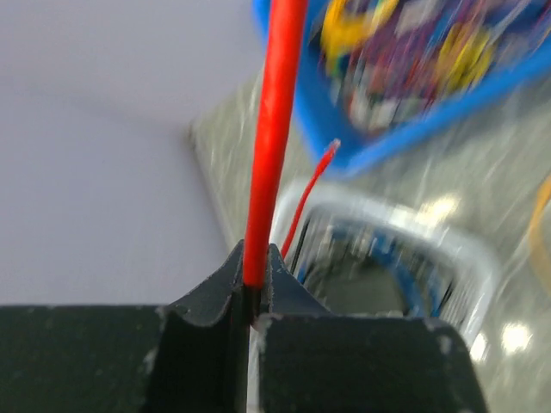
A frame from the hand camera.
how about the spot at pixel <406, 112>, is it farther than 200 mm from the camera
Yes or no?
Yes
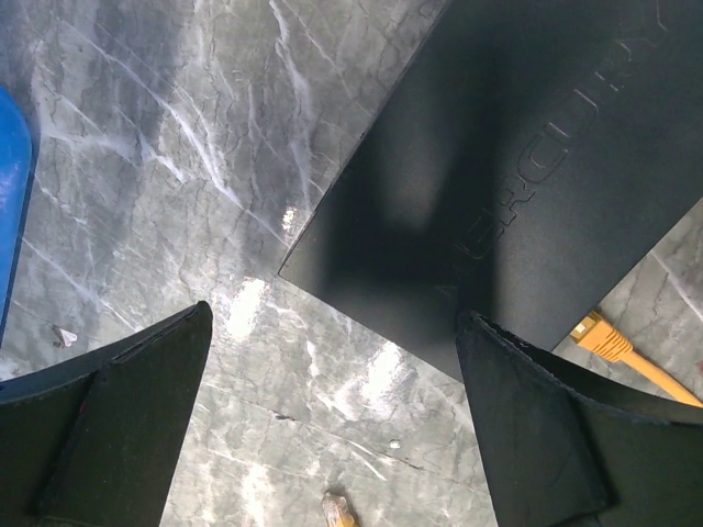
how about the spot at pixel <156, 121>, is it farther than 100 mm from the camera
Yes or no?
Yes
